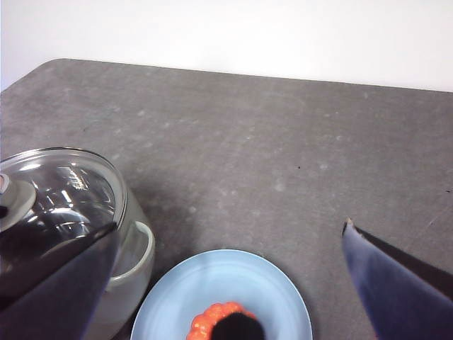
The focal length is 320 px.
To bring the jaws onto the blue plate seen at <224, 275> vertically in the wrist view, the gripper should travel 21.0 centimeters down.
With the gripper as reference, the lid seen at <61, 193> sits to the left.
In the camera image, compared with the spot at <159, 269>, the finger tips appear higher.
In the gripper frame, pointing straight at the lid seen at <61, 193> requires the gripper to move down.
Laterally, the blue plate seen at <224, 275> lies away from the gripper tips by 1.0 centimeters to the left.
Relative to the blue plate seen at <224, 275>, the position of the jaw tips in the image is higher.
